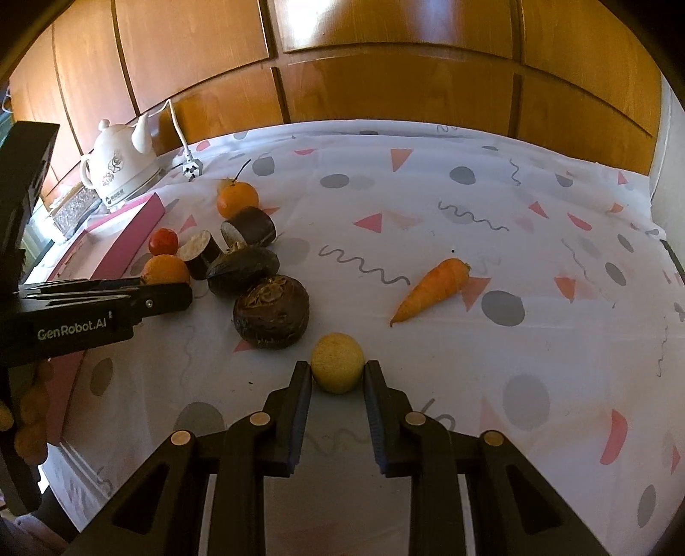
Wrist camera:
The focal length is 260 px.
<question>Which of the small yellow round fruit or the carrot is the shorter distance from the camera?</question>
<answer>Going with the small yellow round fruit.</answer>
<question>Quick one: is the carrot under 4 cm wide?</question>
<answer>yes</answer>
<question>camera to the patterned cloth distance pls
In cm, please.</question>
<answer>Around 12.2 cm.</answer>
